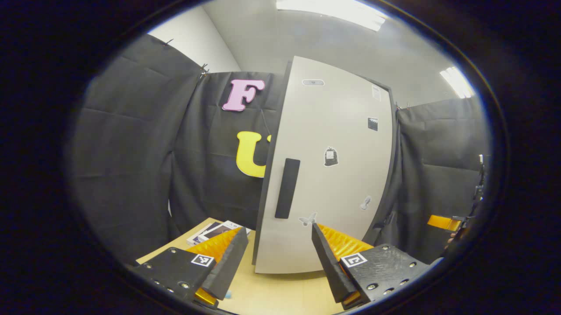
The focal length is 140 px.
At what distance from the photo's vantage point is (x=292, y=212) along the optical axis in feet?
1.279

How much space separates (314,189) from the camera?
39.1 cm

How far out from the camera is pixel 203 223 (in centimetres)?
81.8

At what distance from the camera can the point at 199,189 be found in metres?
0.902

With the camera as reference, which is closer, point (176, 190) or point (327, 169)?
point (327, 169)

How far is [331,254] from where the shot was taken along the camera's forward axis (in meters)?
0.083

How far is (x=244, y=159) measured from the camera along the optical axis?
2.956 feet

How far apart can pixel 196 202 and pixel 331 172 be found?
0.999 metres

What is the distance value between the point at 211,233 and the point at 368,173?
2.607ft

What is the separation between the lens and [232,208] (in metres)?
0.909

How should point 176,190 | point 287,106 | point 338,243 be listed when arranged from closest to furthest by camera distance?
point 338,243 → point 287,106 → point 176,190

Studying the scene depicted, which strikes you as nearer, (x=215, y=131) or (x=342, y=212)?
(x=342, y=212)

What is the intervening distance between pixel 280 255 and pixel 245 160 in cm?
67.6

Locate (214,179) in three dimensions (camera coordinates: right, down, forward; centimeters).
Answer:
(-45.8, 15.6, 90.4)

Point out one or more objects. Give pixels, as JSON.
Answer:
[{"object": "light wooden bench", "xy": [271, 298]}]

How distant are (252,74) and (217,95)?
1.159ft

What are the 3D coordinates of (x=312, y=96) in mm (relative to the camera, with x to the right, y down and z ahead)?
(100, -225, 388)

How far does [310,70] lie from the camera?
15.22 inches
